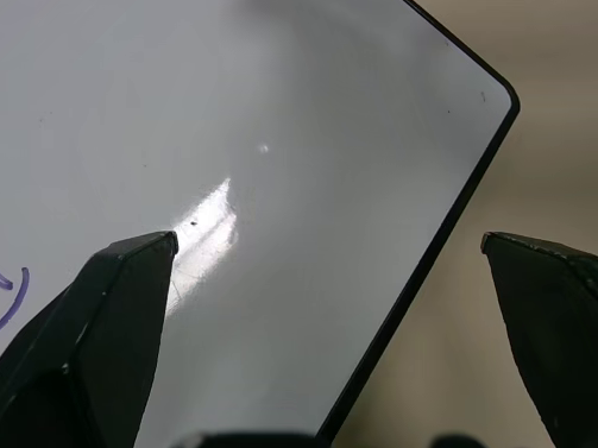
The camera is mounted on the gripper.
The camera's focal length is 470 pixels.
I'm wondering how far point 199,19 is from point 222,42. Use centimetres.
Answer:
1.3 cm
I'm wondering how far point 501,301 is from point 245,4. Use centimetres.
Answer:
15.4 cm
I'm wondering how far point 363,354 is from point 445,50. Use centimetres.
Answer:
14.8 cm
What's the distance to point 222,42 from the camera position? Use centimetres.
Answer:
17.9 cm
At what distance from the camera does point 199,19 appear? Use centimetres.
Answer:
17.8 cm
Give me the depth of point 363,354. Use centimetres.
Answer:
14.4 cm
How far is point 501,301 from where the picture was taken? Use centimetres.
Answer:
9.8 cm
